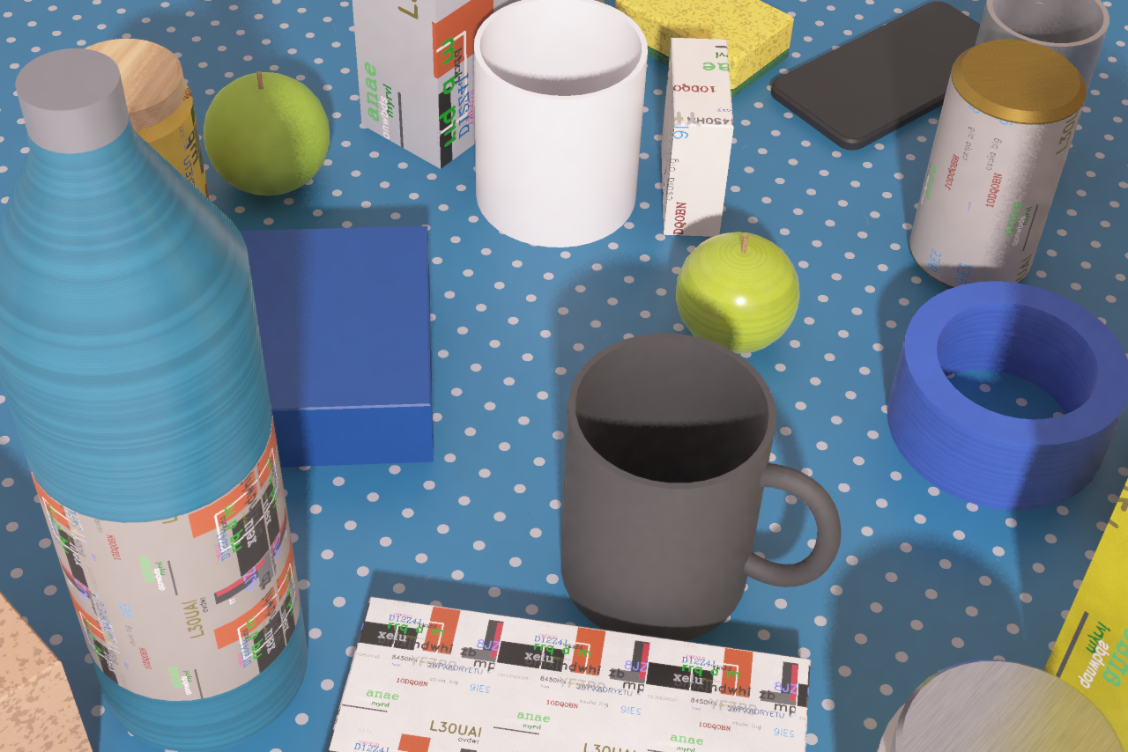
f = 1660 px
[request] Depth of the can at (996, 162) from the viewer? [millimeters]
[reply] 817 millimeters.
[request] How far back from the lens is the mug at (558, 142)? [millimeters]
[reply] 847 millimeters.
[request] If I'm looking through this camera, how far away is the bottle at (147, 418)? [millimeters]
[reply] 536 millimeters.
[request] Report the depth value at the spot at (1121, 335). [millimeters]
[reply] 867 millimeters.
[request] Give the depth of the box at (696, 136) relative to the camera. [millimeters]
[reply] 858 millimeters.
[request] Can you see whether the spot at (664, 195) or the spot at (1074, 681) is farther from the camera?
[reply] The spot at (664, 195).
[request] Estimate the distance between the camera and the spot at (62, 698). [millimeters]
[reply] 636 millimeters.
